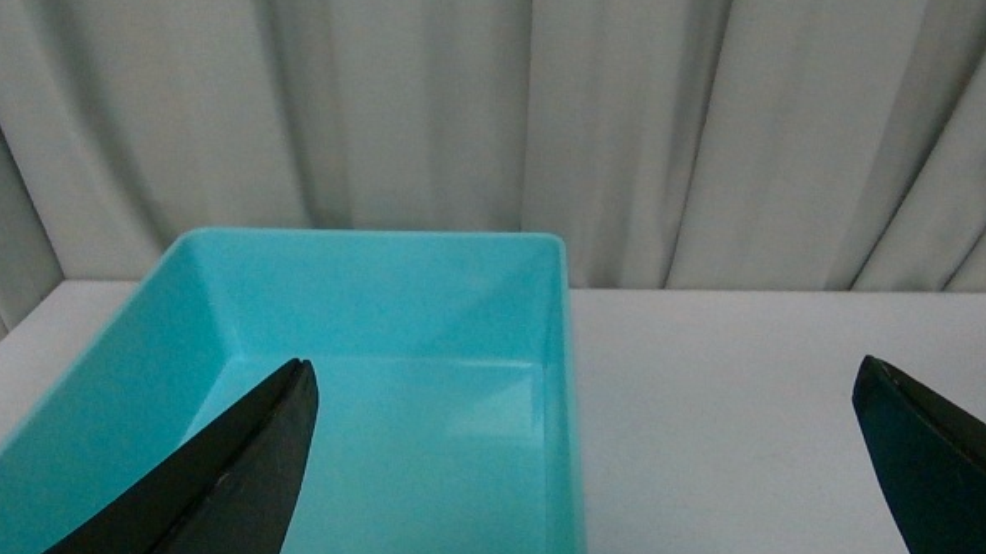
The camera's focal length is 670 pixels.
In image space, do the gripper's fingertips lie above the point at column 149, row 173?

no

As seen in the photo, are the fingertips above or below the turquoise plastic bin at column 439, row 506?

above

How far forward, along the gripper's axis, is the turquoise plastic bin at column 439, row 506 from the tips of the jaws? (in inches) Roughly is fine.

7 inches

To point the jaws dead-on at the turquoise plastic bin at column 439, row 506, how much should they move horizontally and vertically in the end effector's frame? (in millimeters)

left: 51 millimeters and down: 253 millimeters

